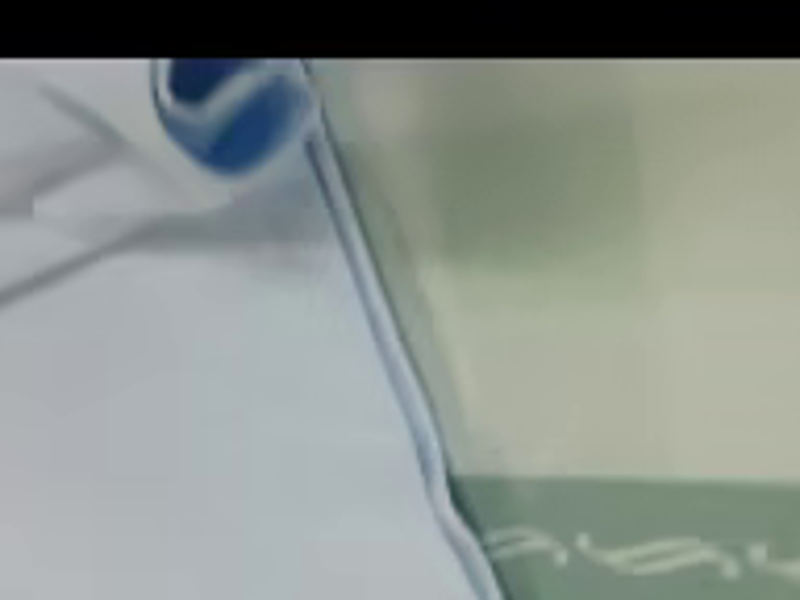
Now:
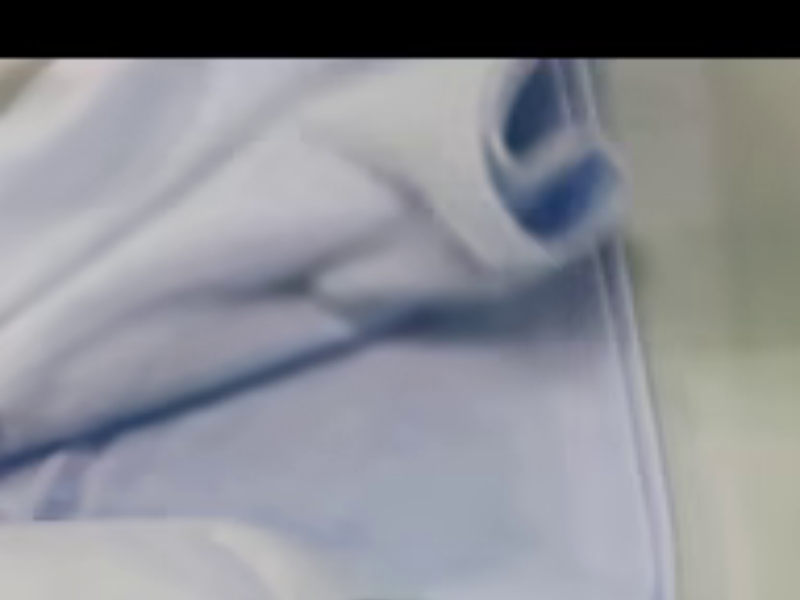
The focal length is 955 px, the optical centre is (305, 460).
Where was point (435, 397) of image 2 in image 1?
[206, 303]
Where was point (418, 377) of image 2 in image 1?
[186, 283]
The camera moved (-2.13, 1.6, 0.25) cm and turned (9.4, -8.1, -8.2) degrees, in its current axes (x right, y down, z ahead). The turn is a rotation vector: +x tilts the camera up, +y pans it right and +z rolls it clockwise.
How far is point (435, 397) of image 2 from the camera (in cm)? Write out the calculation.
Same point in image 1: (206, 303)
Lens distortion: small
With the camera's turn undone = (206, 303) rotated by (-9.4, 8.1, 8.2) degrees = (354, 458)
Shift in x = 354 - 435 = -81 px
Pixels from centre = 354 - 305 = 49 px
Depth = (focal length * move right - pixels from centre * move ahead) / shift = (955 * (-2.13) - 49 * 0.25) / (-81) = (-2034.15 - 12.25) / (-81) = -2046.4 / (-81) = 25.3 cm
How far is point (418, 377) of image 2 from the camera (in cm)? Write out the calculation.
Same point in image 1: (186, 283)
Lens distortion: small
With the camera's turn undone = (186, 283) rotated by (-9.4, 8.1, 8.2) degrees = (337, 437)
Shift in x = 337 - 418 = -81 px
Pixels from centre = 337 - 305 = 32 px
Depth = (focal length * move right - pixels from centre * move ahead) / shift = (955 * (-2.13) - 32 * 0.25) / (-81) = (-2034.15 - 8) / (-81) = -2042.15 / (-81) = 25.2 cm
